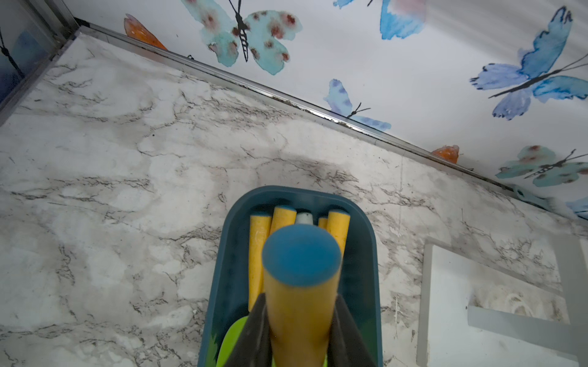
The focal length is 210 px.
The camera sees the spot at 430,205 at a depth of 34.8 cm.
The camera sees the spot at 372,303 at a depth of 21.4 cm.
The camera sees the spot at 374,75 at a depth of 29.6 cm.
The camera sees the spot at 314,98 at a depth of 35.3 cm.
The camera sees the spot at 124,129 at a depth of 26.2 cm.
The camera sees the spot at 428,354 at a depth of 26.0 cm.
